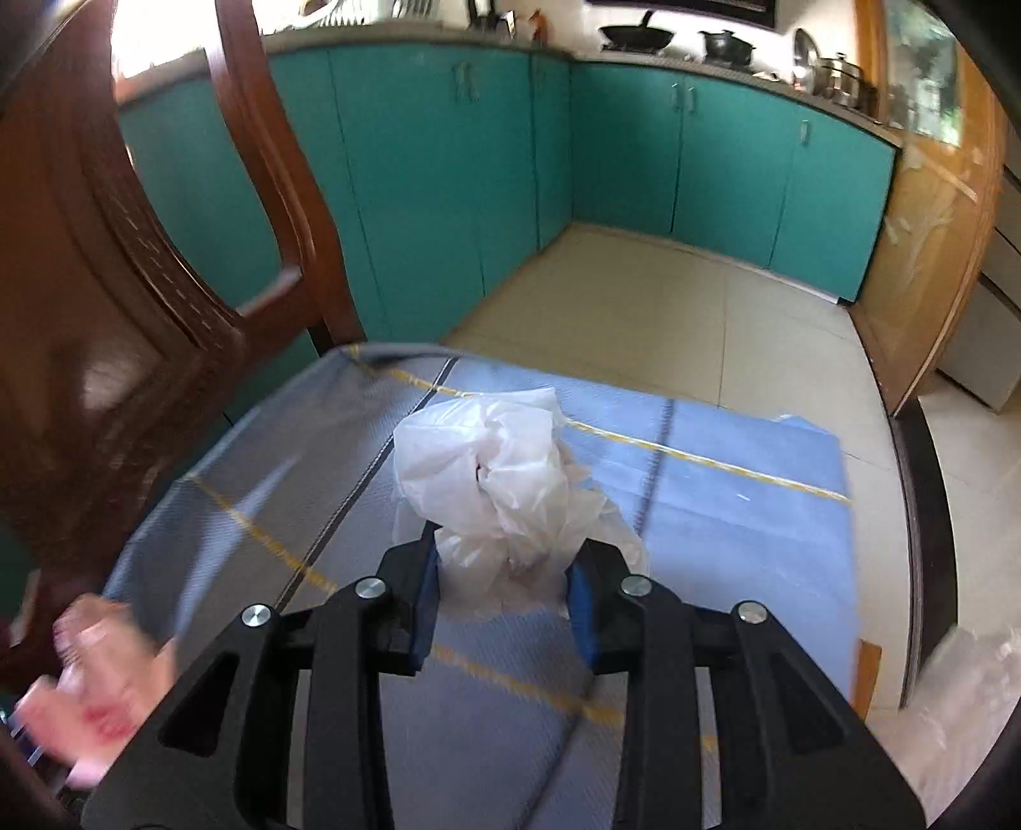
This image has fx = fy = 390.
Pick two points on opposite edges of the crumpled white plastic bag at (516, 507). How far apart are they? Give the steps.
Real span ≈ 6.5 cm
Edges: (474, 397), (556, 611)
Apparent span = sqrt((556 - 474)^2 + (611 - 397)^2) = 229 px
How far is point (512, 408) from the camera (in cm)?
11.2
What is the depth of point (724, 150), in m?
1.01
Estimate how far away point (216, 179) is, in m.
0.33
